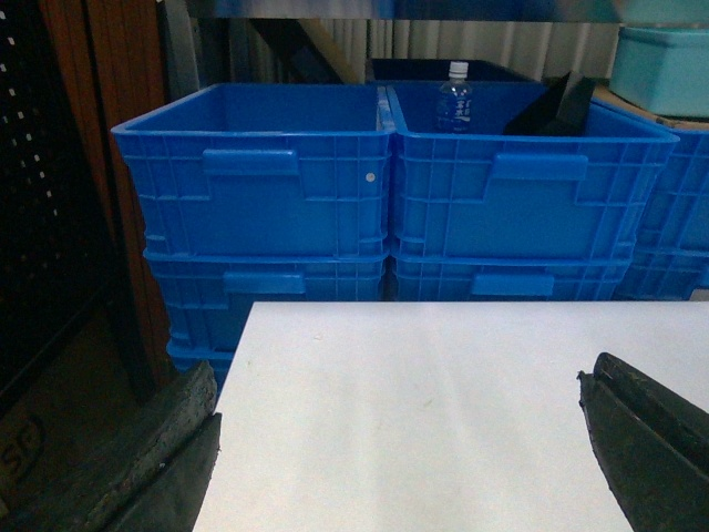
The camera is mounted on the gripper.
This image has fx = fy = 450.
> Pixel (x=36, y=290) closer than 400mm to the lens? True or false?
false
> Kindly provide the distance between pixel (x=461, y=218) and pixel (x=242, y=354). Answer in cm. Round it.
roughly 30cm
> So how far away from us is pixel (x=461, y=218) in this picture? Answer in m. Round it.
roughly 0.55m
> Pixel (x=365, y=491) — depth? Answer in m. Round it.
roughly 0.35m
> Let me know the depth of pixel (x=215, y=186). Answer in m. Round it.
roughly 0.52m
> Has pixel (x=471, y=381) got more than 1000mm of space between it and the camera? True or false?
false
